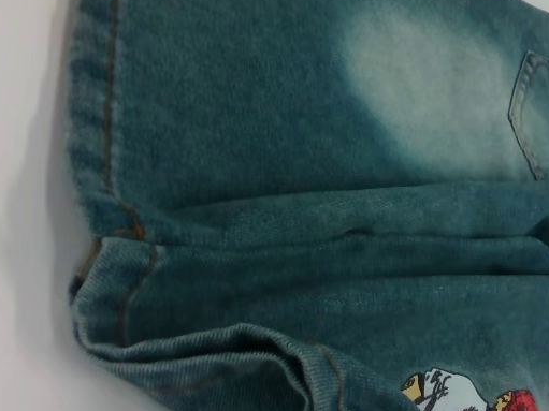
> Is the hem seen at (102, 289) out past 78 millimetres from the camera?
yep
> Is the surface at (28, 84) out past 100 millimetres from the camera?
yep
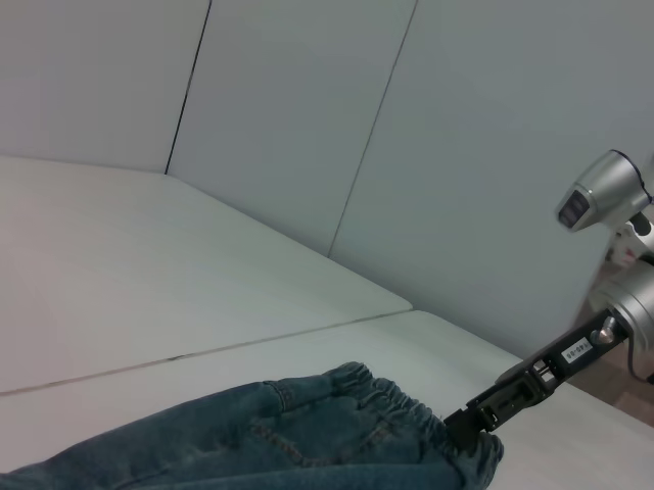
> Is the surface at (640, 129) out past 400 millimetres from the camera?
yep
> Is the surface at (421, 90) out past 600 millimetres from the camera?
yep
